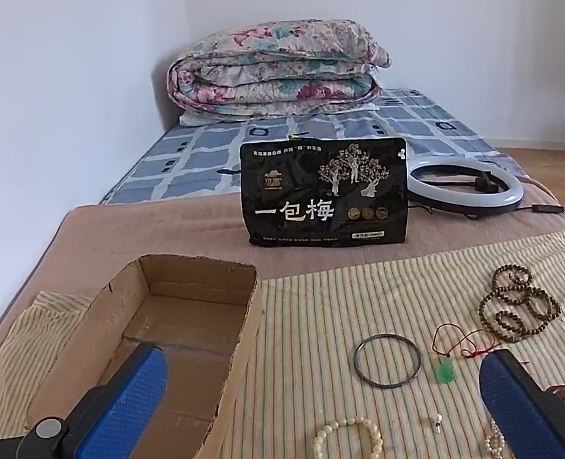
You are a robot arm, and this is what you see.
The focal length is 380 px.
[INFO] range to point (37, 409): 26.6 centimetres
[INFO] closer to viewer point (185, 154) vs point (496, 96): Point (185, 154)
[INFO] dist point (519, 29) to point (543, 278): 167.8 centimetres
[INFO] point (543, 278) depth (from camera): 42.5 centimetres
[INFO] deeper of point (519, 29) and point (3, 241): Point (519, 29)
